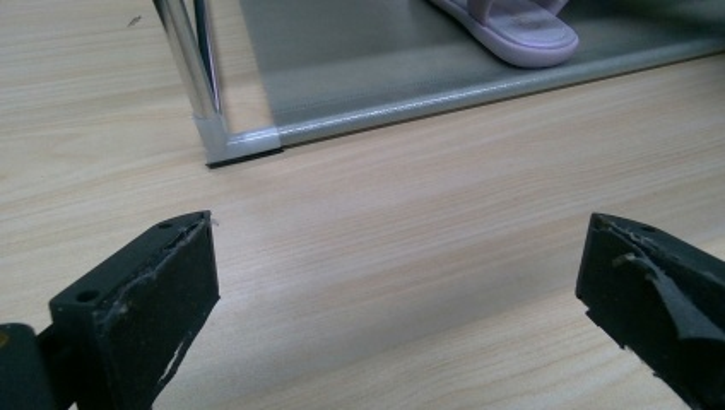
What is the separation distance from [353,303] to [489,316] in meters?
0.051

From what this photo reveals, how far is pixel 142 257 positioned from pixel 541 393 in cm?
12.4

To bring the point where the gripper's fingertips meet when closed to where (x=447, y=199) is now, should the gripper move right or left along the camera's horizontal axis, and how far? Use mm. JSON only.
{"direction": "right", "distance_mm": 29}

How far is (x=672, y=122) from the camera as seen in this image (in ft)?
0.676

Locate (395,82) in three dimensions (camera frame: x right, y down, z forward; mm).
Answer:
(20, -73, 220)

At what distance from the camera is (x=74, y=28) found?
26.2 cm

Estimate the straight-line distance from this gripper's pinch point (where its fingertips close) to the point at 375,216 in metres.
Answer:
0.051

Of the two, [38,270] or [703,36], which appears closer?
[38,270]

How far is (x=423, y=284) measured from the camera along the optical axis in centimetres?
14.5

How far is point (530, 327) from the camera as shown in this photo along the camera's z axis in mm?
135

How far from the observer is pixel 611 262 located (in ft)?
0.257

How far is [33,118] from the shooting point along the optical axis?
20.2 cm

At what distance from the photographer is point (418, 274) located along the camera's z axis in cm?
14.8

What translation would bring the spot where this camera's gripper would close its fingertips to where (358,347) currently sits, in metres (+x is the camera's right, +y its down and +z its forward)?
(-0.011, 0.043, 0.017)

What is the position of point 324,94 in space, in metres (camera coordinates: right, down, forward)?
(-0.022, -0.063, 0.213)

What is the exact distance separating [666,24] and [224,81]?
0.312 m

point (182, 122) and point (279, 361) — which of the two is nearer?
point (279, 361)

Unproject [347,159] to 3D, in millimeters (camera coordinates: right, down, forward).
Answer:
(-7, -23, 185)

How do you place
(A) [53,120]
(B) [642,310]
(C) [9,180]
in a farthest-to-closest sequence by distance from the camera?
1. (A) [53,120]
2. (C) [9,180]
3. (B) [642,310]

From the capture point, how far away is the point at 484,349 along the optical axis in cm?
13.0

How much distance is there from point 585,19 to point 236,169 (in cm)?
27.0

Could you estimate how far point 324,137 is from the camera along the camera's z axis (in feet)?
0.638

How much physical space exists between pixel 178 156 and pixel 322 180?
0.245ft

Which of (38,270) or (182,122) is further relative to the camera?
(182,122)

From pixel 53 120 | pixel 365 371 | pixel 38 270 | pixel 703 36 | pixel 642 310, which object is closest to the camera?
pixel 642 310

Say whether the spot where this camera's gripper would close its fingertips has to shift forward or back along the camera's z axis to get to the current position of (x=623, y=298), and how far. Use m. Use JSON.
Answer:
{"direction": "back", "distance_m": 0.038}

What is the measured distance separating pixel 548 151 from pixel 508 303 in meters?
0.091
